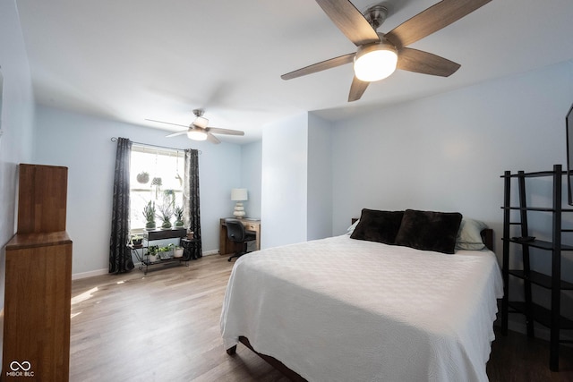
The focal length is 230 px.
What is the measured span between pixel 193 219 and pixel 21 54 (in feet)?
10.6

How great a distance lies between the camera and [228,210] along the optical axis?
208 inches

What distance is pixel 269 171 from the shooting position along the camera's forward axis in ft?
13.1

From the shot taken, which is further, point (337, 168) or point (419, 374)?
point (337, 168)

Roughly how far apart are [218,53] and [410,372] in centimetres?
246

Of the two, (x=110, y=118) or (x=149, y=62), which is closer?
(x=149, y=62)

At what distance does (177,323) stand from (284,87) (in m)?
2.71

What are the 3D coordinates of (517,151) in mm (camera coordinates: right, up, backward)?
(2277, 389, -2307)

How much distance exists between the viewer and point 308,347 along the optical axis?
50.6 inches

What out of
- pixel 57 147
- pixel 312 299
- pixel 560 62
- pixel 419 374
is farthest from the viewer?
pixel 57 147

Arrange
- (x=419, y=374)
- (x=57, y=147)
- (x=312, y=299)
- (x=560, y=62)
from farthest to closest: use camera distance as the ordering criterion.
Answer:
(x=57, y=147) → (x=560, y=62) → (x=312, y=299) → (x=419, y=374)

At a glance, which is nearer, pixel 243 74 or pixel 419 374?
pixel 419 374

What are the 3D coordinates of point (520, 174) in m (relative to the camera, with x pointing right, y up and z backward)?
(2.03, 0.14, -2.02)

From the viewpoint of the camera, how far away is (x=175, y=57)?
209 centimetres

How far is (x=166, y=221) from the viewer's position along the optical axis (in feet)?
13.6

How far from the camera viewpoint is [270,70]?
229cm

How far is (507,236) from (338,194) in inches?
78.9

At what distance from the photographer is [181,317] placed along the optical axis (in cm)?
239

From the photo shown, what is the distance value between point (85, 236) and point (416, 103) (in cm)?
511

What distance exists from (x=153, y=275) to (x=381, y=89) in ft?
13.6

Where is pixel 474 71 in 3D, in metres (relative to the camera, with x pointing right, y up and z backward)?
(1.83, 1.16, -2.27)

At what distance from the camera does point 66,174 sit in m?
1.96

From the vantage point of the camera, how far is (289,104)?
3139 mm
